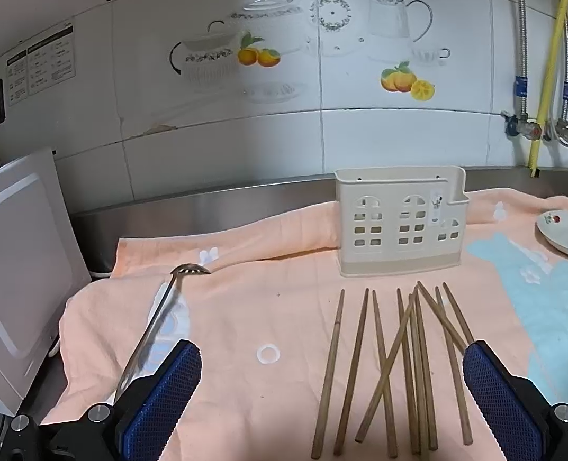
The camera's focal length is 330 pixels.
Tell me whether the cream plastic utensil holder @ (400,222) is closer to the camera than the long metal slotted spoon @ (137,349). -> No.
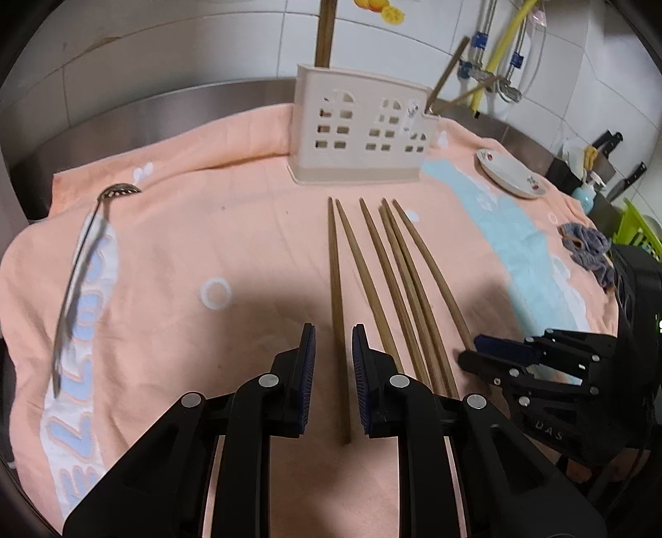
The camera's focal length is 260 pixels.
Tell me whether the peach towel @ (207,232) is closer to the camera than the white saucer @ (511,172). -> Yes.
